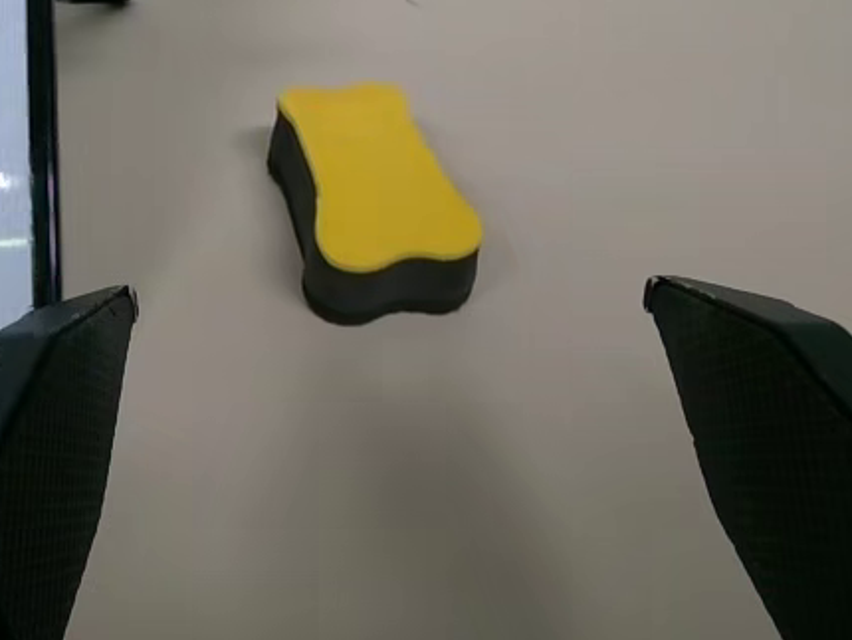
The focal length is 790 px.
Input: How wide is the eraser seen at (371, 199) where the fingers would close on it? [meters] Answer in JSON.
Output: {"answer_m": 0.038}
